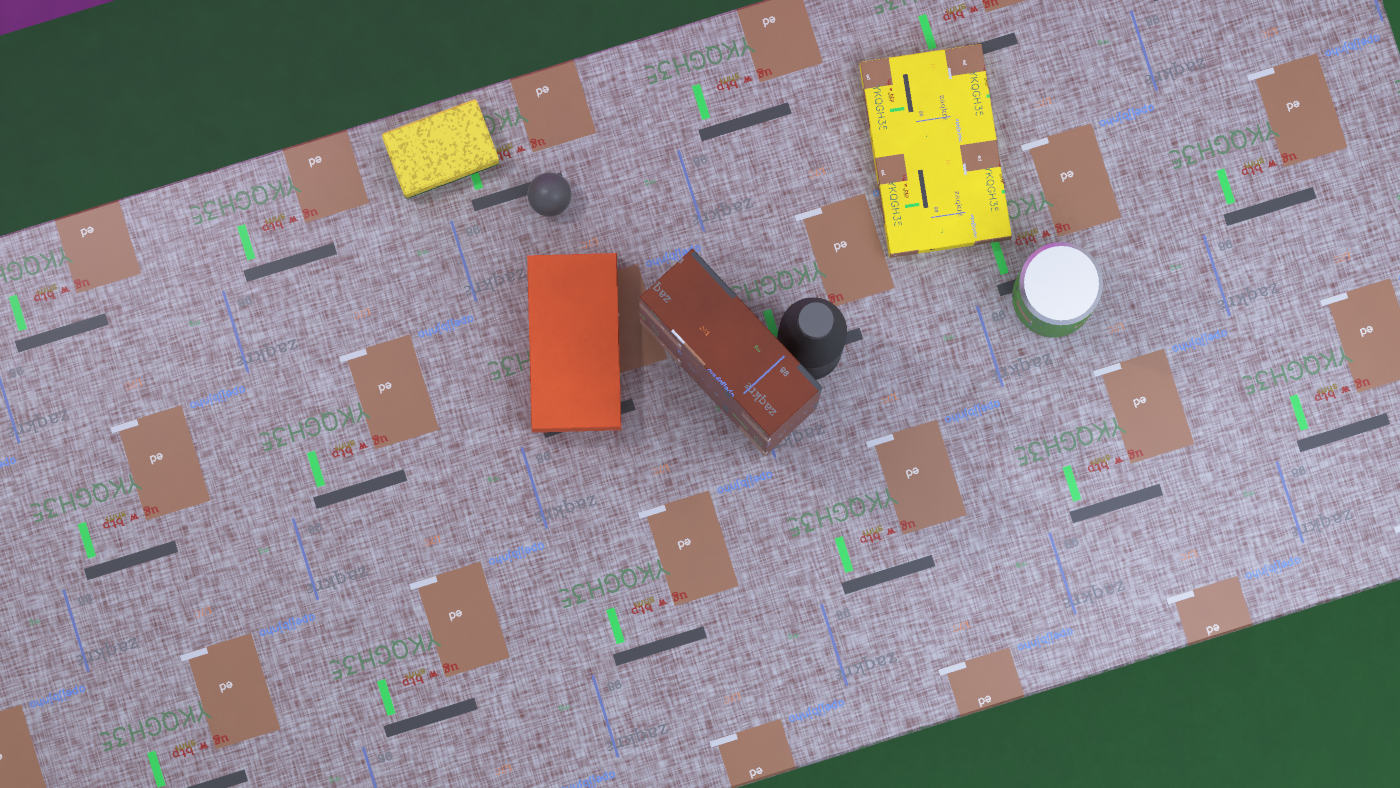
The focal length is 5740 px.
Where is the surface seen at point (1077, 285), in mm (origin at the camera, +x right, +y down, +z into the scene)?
(333, -96, 5064)

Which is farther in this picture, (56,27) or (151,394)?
(56,27)

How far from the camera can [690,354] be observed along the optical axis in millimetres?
4982

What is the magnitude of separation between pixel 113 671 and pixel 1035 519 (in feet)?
2.75

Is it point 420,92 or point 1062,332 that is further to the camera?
point 420,92

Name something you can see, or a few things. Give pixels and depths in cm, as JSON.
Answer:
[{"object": "can", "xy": [1057, 289], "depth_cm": 506.4}, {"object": "box", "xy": [935, 150], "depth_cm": 516.2}]

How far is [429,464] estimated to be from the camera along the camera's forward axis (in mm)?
5155

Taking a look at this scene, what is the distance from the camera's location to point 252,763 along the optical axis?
5128 millimetres

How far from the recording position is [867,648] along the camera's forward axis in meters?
5.14

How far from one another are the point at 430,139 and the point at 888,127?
41.2cm

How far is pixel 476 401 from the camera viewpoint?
203.18 inches

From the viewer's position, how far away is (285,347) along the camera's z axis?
203.31 inches

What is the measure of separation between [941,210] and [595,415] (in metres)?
0.36

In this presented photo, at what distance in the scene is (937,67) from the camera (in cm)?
517.0

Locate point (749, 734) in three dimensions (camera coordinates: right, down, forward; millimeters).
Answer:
(44, 305, 5134)

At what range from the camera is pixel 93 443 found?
515.4cm

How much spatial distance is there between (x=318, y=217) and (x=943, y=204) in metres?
0.56
